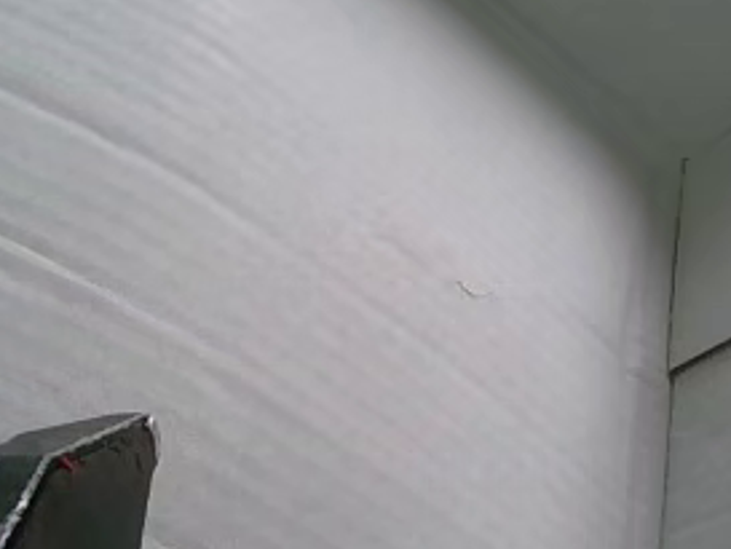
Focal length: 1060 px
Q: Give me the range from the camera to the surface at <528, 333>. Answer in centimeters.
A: I'd say 17.0 centimeters.
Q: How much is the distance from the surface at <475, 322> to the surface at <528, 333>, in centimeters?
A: It's about 1.1 centimeters.
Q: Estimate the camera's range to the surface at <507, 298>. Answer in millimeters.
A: Roughly 172 millimeters.
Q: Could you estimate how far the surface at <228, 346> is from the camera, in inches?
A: I'd say 5.4 inches.
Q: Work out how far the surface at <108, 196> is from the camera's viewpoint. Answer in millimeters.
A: Approximately 138 millimeters.
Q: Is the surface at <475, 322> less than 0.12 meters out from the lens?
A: nope
